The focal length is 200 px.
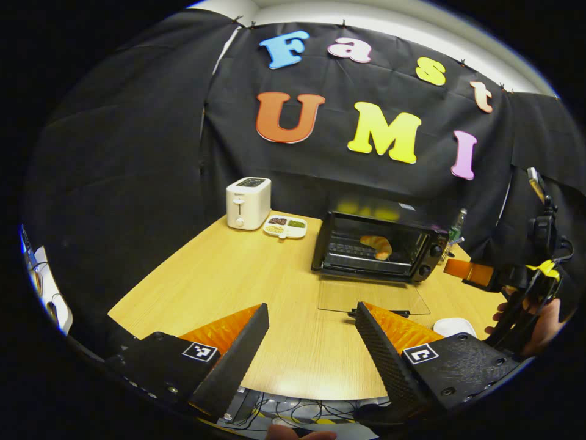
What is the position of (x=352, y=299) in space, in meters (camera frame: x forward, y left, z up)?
(0.368, -0.122, -0.192)

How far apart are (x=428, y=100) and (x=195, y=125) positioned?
1.071 m

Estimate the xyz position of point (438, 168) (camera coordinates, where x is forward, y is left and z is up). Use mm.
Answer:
(698, -667, 283)

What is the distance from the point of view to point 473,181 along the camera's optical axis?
65.6 cm

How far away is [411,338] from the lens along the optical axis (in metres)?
0.074

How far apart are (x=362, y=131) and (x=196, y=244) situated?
785mm

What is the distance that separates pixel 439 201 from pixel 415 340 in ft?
3.118

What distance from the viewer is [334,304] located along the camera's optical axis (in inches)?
13.99

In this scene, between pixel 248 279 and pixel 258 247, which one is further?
pixel 258 247

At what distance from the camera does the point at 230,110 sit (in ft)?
2.375

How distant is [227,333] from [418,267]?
17.55 inches

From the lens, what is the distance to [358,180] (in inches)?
30.91

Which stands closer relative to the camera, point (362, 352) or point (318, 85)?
point (362, 352)

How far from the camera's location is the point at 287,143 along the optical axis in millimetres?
776

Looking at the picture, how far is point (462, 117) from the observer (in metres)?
0.566

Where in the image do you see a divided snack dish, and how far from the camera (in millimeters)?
(285, 227), 646 millimeters

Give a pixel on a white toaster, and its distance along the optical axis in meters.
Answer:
[248,203], 0.577 meters

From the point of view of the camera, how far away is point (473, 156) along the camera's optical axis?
0.609m

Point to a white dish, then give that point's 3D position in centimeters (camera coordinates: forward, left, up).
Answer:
(454, 327), at (24.6, -33.4, -26.2)

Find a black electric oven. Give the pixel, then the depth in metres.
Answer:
(378,244), 0.478 metres

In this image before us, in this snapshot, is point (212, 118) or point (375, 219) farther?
point (212, 118)
